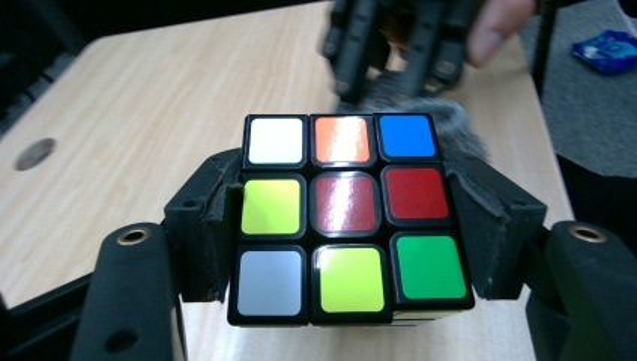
What's the range from the camera to the spot at pixel [176, 224]? In cm, please.
I'd say 7.3 centimeters.
Tell me how far into the scene the spot at pixel [576, 334] sits, measured from the camera. In cm, please.
The camera is 5.5 centimeters from the spot at pixel [576, 334].
How far off is the spot at pixel [57, 297] from the spot at pixel [576, 334]? In cm, please.
9.6 centimeters or so.
Distance, the spot at pixel [368, 185] to the spot at pixel [227, 92]? In cm, please.
Around 30.1 centimeters, point to point.
Estimate how far from the lens the spot at pixel [368, 185] is. In cm, please.
The depth is 9.7 centimeters.
For this image, is the spot at pixel [57, 297] less than 3 centimeters away from the camera? Answer yes or no.
No.
